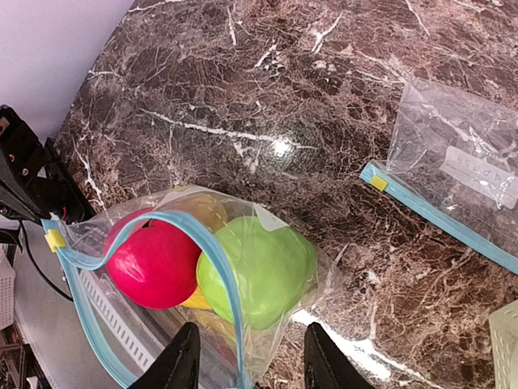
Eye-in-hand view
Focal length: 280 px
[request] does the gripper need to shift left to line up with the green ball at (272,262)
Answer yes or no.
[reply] No
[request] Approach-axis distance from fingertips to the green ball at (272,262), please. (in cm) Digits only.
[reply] 6.2
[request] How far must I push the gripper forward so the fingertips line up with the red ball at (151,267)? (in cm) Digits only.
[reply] 6.7
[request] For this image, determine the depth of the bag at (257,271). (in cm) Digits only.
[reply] 15.1
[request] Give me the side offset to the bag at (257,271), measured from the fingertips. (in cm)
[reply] 0.3 to the right
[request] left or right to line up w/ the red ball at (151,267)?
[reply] left
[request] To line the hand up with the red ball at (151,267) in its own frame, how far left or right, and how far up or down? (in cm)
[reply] 6.4 to the left and 2.6 down
